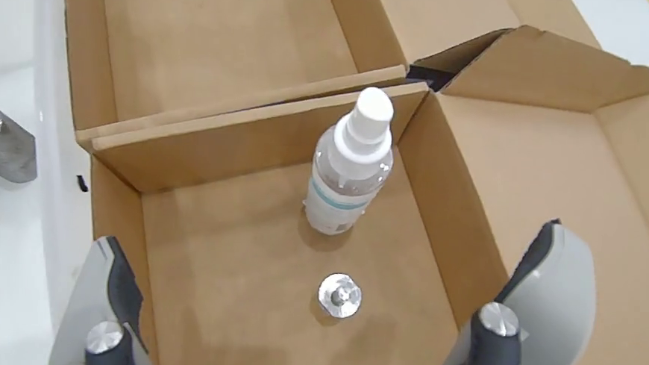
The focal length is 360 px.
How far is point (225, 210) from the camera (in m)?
0.265
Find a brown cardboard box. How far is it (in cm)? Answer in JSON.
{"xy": [224, 319], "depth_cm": 24.3}
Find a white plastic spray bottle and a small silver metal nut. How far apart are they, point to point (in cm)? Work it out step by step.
White plastic spray bottle: pixel (350, 171), depth: about 16.6 cm
Small silver metal nut: pixel (337, 293), depth: about 24.9 cm
Gap in the image plane: about 7.6 cm
Depth gap = 24.9 - 16.6 = 8.3 cm
Straight-line distance = sqrt(gap in the image plane^2 + depth gap^2) = sqrt(7.6^2 + 8.3^2) = 11.3 cm
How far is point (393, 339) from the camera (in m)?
0.247
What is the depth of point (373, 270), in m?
0.259
